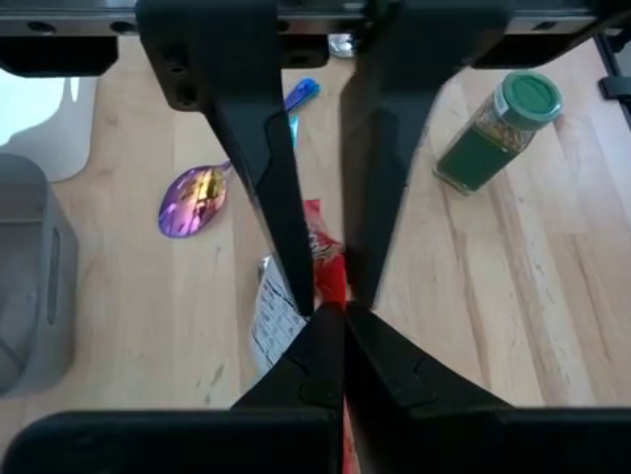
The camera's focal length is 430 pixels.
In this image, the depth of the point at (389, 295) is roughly 34.4cm.
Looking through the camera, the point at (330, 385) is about 6.4cm away.
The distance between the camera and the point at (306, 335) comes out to 8.4cm.
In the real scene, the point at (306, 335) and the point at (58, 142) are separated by 27.8cm, point to point.
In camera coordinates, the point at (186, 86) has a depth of 11.5cm.
